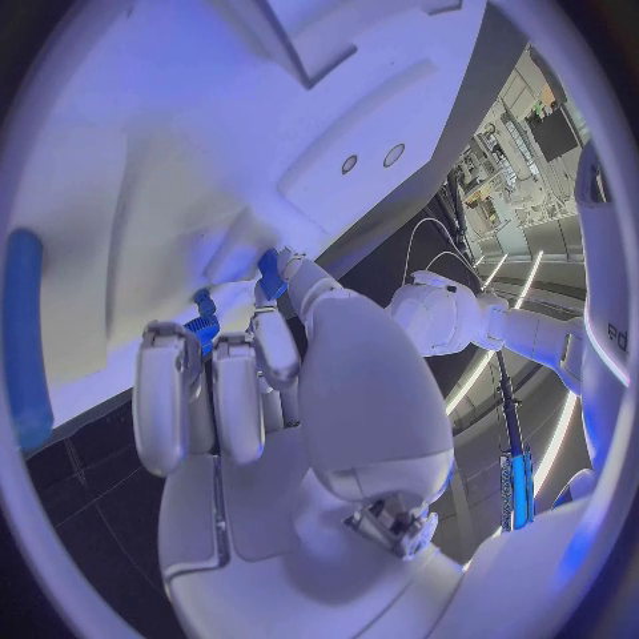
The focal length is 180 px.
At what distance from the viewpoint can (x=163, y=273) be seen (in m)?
0.076

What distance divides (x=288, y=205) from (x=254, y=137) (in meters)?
0.054

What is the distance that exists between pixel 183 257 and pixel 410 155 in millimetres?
199

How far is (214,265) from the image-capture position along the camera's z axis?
10.6 cm

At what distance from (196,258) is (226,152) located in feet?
0.183

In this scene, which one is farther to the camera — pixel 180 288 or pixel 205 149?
pixel 180 288

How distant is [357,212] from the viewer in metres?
0.189

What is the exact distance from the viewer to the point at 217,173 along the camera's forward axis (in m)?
0.059

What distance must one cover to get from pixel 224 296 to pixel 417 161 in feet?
0.782

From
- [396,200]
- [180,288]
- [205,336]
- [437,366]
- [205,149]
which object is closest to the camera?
[205,149]

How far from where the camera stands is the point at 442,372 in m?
1.141

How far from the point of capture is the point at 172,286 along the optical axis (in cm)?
9.1

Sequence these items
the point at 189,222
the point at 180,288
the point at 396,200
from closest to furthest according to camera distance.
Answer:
the point at 189,222
the point at 180,288
the point at 396,200

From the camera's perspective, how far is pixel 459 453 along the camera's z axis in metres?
1.904

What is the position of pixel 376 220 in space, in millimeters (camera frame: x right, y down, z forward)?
(109, -138, 285)

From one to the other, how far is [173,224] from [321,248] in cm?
18.0

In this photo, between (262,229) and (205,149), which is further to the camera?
(262,229)

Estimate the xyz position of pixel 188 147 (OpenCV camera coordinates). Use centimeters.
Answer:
(-4.3, -4.7, 4.2)

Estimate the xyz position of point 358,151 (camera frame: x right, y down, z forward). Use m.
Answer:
(0.028, -0.083, 0.090)

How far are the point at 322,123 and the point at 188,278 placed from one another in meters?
0.107

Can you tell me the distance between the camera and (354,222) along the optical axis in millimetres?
220

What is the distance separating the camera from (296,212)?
0.122 metres

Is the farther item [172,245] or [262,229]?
[262,229]
